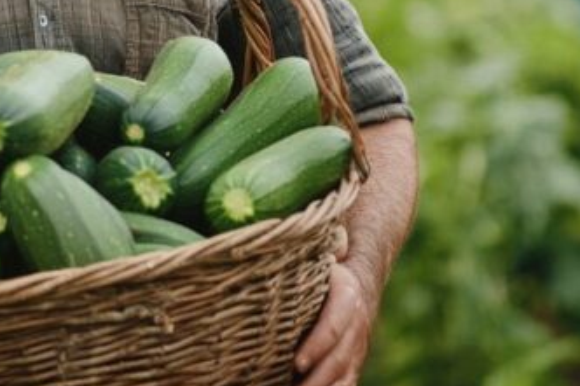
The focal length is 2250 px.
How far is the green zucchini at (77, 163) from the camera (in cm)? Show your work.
Edge pixels: (60, 147), (93, 181)
Physical size ≈ 7.2 cm
Size in the image = sqrt((93 - 60)^2 + (181 - 147)^2) = 47 px
Depth = focal length * physical size / size in the image = 2250 * 7.2 / 47 = 344.7 cm
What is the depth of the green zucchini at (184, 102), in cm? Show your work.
Edge pixels: (213, 40), (151, 148)
Physical size ≈ 19.3 cm
Size in the image = sqrt((213 - 151)^2 + (148 - 40)^2) = 125 px
Depth = focal length * physical size / size in the image = 2250 * 19.3 / 125 = 347.4 cm
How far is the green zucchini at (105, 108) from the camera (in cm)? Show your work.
Edge pixels: (118, 75), (94, 154)
Physical size ≈ 13.0 cm
Size in the image = sqrt((118 - 94)^2 + (154 - 75)^2) = 83 px
Depth = focal length * physical size / size in the image = 2250 * 13.0 / 83 = 352.4 cm
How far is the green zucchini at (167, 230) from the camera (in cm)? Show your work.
Edge pixels: (128, 227), (203, 237)
Physical size ≈ 10.9 cm
Size in the image = sqrt((203 - 128)^2 + (237 - 227)^2) = 76 px
Depth = focal length * physical size / size in the image = 2250 * 10.9 / 76 = 322.7 cm
